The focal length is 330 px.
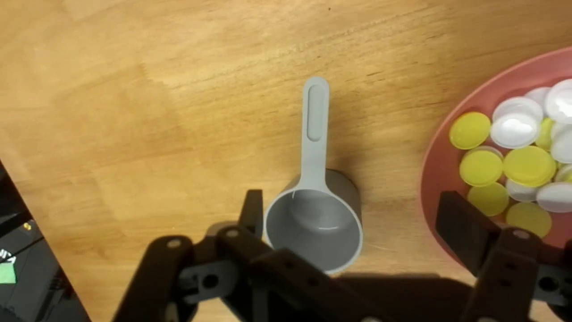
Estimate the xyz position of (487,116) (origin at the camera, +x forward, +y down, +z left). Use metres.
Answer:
(0.247, -0.035, -0.150)

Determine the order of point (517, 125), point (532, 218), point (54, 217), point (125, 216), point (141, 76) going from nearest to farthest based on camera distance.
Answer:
point (517, 125), point (532, 218), point (141, 76), point (125, 216), point (54, 217)

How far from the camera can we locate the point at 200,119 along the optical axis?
0.330 metres

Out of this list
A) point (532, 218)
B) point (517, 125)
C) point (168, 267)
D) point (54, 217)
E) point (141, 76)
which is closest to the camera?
point (168, 267)

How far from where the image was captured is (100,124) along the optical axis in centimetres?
36.9

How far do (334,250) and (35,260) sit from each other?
4.471 feet

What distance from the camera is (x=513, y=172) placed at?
255 millimetres

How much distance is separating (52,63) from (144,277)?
36.6 cm

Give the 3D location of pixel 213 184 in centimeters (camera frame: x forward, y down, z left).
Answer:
(35.8, 2.4, 8.1)

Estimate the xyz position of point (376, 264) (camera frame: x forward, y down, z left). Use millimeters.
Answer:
(338, 105, -91)

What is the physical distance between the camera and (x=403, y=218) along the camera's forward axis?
310mm

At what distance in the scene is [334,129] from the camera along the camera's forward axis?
295 millimetres

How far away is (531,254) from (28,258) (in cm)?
154.3

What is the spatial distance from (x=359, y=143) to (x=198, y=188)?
18.5cm

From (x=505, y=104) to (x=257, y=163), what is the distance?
0.215m

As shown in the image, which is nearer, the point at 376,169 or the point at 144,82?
the point at 376,169

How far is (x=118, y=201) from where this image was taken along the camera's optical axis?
40.9cm

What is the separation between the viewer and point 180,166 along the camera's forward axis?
36.1 centimetres

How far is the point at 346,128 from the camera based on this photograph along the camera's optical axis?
0.292 m

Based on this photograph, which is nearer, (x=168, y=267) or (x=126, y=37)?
(x=168, y=267)

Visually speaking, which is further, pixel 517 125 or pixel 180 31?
pixel 180 31

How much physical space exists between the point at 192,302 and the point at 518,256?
0.339ft

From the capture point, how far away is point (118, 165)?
386 mm
